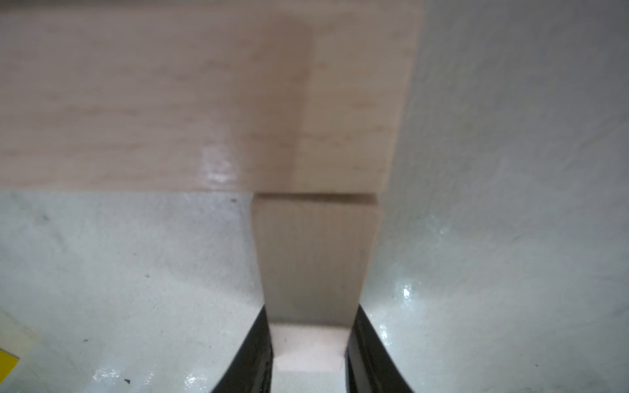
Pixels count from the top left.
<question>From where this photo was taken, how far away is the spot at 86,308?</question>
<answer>9.9 cm</answer>
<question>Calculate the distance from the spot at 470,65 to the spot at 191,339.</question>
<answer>15.2 cm</answer>
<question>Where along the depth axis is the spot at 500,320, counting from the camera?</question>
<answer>10.2 cm</answer>
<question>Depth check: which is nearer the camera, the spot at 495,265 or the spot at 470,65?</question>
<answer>the spot at 470,65</answer>
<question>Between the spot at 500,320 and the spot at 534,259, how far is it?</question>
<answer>4.0 cm</answer>
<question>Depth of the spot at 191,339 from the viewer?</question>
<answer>11.5 cm</answer>
